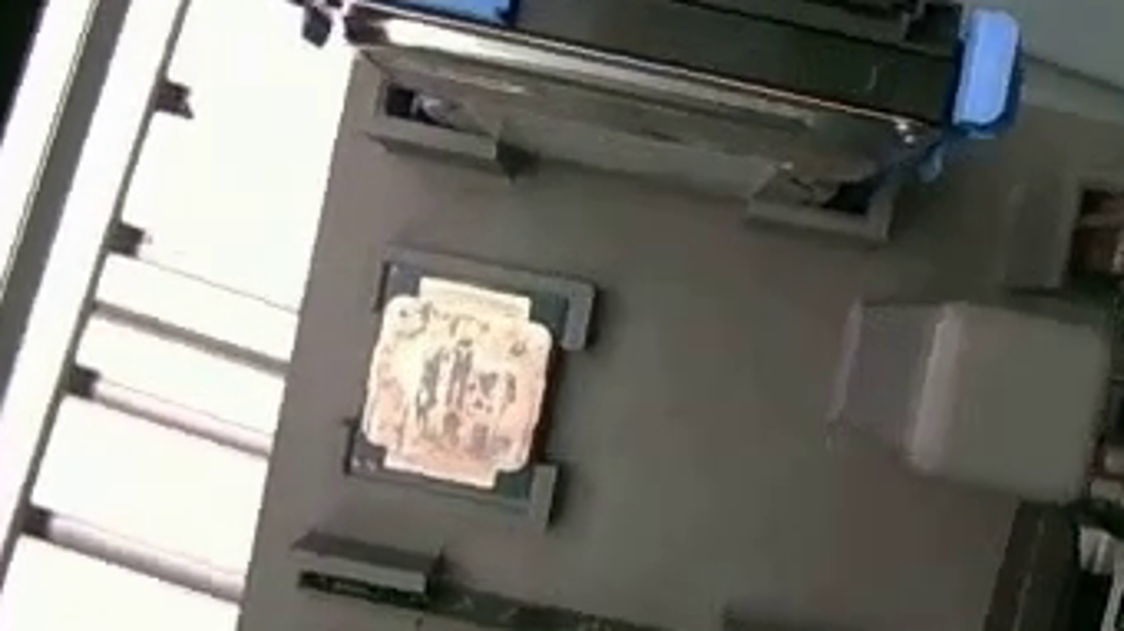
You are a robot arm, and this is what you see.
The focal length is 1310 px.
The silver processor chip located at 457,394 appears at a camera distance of 32.7cm.
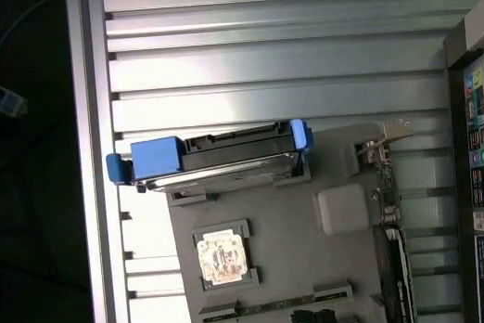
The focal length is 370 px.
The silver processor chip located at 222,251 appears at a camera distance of 34.4cm.
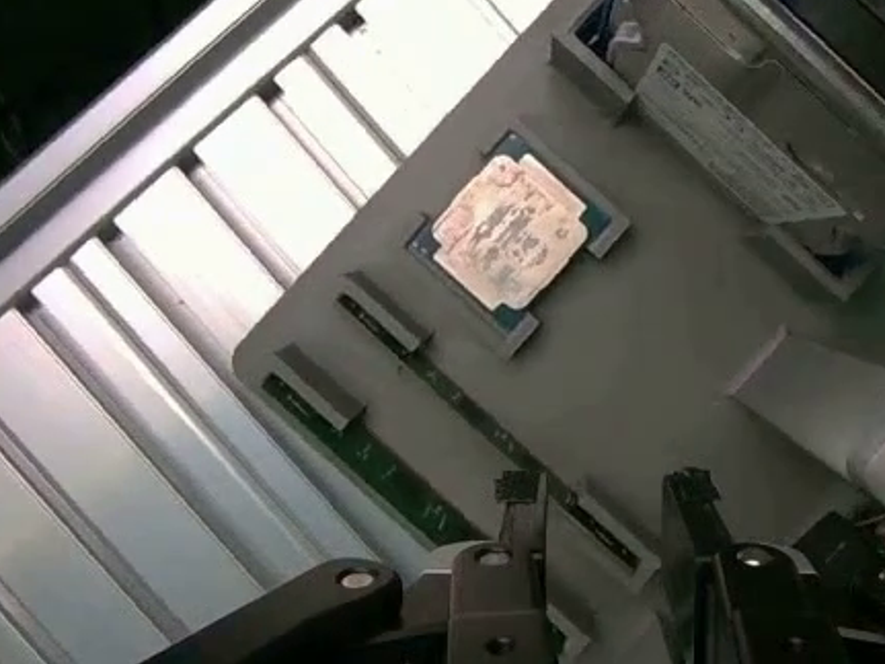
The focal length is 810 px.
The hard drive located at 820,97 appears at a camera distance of 15.6cm.
